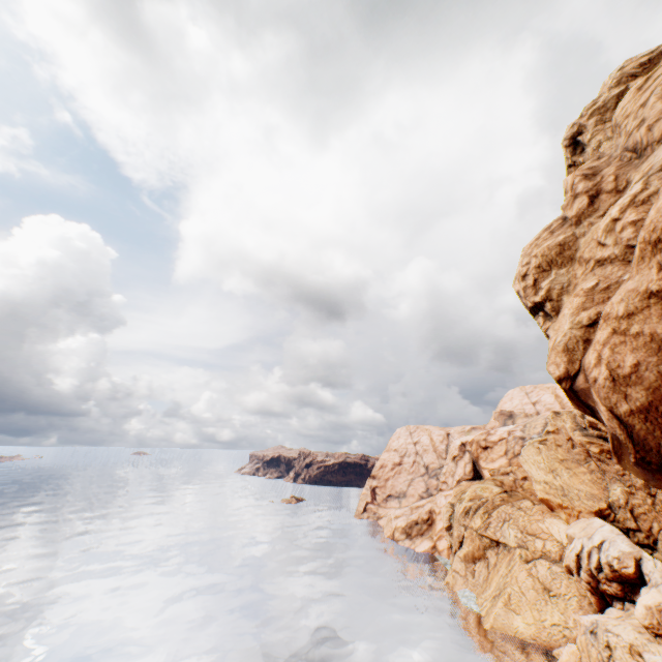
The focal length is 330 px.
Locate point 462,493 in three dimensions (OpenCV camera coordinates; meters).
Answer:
(27.12, 33.50, 68.06)

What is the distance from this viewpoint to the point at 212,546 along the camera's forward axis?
69750 mm

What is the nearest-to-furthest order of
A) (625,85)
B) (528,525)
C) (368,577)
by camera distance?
(625,85) < (528,525) < (368,577)

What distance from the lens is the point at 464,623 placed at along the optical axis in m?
44.0

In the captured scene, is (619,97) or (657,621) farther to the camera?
(657,621)

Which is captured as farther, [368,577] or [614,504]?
[368,577]

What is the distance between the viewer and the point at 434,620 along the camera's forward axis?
44.5m

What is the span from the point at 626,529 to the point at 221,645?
168 feet

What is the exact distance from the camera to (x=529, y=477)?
209 feet

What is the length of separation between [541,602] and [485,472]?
110 ft

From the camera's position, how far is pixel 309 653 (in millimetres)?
36781

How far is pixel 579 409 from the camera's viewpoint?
8875mm

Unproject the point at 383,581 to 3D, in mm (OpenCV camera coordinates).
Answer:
(8788, 42201, 55688)

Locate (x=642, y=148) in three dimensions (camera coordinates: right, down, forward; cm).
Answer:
(891, -521, 945)

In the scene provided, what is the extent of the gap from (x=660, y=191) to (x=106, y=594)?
232 ft

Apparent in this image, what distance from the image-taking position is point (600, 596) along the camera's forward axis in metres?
38.8

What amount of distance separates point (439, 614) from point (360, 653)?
48.6 ft

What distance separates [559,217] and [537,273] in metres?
2.97

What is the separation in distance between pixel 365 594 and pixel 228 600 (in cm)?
2053

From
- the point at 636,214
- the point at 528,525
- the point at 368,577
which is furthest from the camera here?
the point at 368,577

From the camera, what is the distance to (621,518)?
42.2 metres

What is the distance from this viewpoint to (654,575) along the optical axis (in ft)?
107

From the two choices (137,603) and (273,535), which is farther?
(273,535)
